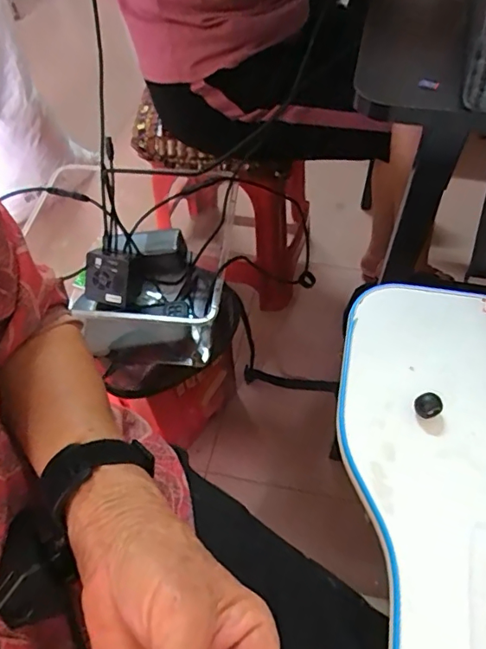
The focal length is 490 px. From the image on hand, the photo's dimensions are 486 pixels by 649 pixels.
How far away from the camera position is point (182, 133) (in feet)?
2.889

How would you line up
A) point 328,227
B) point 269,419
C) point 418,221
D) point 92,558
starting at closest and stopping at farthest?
point 92,558
point 418,221
point 269,419
point 328,227

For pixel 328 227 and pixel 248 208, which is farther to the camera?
pixel 328 227

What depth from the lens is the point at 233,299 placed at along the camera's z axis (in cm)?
87.3

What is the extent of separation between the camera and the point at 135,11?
29.57 inches

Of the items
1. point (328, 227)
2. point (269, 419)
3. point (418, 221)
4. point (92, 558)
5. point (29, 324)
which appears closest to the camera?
point (92, 558)

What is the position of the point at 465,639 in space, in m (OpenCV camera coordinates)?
(0.118, 0.167, 0.259)

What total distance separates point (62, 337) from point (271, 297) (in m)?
0.835

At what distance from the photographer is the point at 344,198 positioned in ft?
4.970

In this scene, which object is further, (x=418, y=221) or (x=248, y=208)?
(x=248, y=208)

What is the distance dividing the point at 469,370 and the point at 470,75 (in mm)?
239

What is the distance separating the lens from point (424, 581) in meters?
0.276

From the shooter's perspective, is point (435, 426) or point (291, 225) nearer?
point (435, 426)

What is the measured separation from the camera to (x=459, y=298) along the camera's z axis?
39.8cm

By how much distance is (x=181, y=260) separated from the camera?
2.652 feet

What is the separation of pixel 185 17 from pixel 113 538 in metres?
0.725

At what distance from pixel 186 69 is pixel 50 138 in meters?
0.706

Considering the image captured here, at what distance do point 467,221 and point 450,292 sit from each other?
4.754 feet

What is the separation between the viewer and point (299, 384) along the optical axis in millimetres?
1096

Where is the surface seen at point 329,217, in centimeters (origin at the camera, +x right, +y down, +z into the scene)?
(28.7, -35.3, 161.6)

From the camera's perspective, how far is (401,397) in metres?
0.341

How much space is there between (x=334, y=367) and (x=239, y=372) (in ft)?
1.415

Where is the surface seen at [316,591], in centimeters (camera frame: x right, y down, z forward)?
(5.8, 20.9, 38.4)
